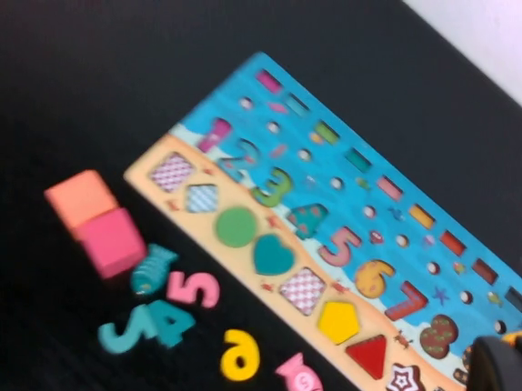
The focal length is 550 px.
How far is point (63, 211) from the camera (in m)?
0.41
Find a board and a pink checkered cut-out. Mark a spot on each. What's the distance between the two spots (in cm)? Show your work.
Board: at (375, 275), depth ≈ 49.0 cm
Pink checkered cut-out: at (302, 290), depth ≈ 46.8 cm
Difference in the image plane ≈ 6.7 cm
Depth difference = 49.0 − 46.8 = 2.2 cm
Distance = √(difference in the image plane² + depth difference²) = √(6.7² + 2.2²) = 7.1 cm
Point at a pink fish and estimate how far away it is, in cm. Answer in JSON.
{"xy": [304, 384], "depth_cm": 44.5}
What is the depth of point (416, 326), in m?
0.49
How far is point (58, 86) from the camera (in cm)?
47.2
